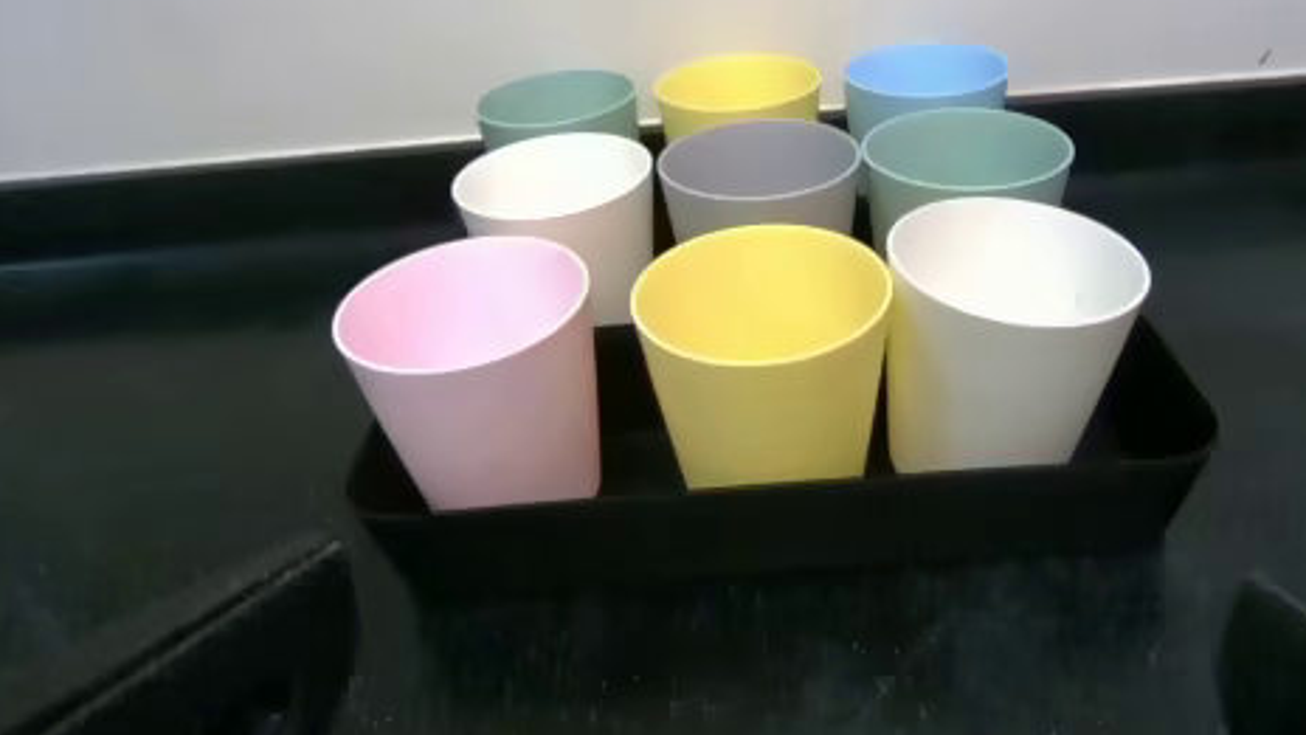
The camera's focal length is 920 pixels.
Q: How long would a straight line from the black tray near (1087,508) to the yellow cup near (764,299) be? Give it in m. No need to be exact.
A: 0.11 m
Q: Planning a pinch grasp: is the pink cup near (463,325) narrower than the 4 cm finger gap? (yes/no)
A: No
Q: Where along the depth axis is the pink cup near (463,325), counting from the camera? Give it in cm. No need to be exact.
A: 28 cm
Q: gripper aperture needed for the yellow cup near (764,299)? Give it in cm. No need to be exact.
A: 6 cm
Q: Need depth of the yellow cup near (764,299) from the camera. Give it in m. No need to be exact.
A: 0.29 m
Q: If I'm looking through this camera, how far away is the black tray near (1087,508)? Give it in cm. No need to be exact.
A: 26 cm
